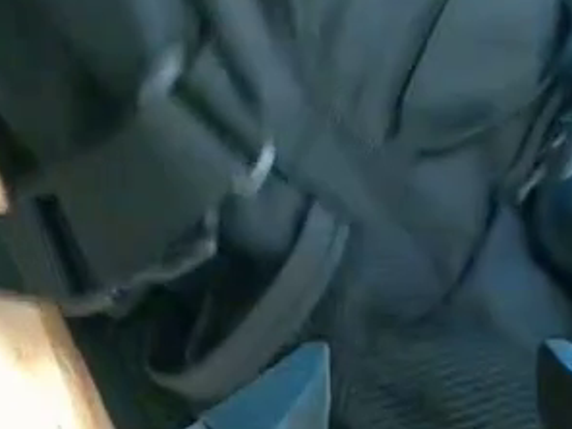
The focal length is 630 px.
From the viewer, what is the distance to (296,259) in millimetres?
197

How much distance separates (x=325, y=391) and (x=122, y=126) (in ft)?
0.36

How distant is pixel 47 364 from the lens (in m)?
0.21

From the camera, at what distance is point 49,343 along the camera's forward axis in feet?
0.70

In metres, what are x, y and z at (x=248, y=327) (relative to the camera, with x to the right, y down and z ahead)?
(-0.011, 0.035, 0.196)

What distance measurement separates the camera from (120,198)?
0.18 metres

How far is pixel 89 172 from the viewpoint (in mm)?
183

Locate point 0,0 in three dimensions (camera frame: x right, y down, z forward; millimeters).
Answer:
(-76, -57, 187)

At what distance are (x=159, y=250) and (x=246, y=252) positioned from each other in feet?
0.10

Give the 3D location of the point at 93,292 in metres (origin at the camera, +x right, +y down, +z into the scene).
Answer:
(-0.055, 0.023, 0.190)

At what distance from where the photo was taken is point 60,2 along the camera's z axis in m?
0.18

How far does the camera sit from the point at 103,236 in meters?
0.18

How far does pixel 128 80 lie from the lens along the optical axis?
17.7cm

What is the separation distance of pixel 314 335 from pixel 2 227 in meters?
0.10

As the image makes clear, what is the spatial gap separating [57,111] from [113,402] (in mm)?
95

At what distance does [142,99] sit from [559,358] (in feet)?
0.42

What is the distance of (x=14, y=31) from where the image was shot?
0.618ft
